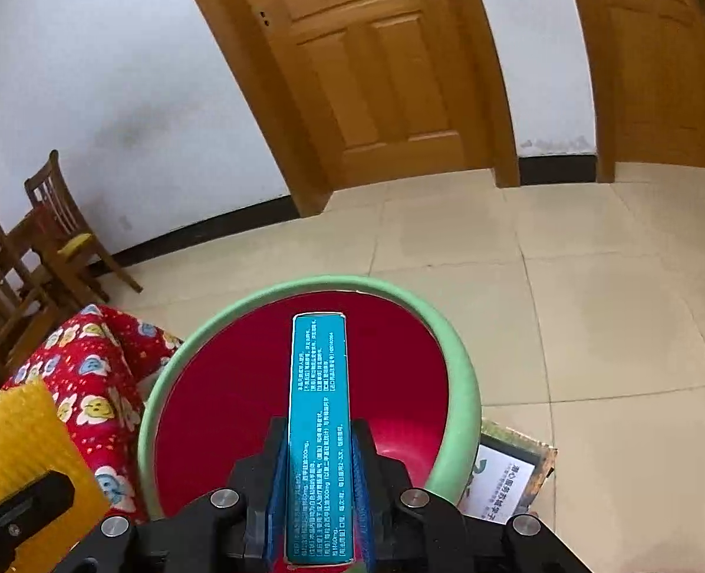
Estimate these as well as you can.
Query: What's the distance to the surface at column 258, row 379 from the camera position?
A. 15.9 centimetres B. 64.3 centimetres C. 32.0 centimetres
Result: C.
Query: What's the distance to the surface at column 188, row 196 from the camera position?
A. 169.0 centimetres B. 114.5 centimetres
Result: A.
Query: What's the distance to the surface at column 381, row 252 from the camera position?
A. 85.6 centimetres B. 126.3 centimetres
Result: B.
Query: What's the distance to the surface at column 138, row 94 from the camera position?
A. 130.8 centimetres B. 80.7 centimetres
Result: A.
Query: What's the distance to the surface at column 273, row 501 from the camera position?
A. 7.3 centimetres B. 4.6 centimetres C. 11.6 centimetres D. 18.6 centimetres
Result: A.
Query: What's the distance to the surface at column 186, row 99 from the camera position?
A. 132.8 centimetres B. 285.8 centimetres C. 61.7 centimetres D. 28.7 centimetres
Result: A.
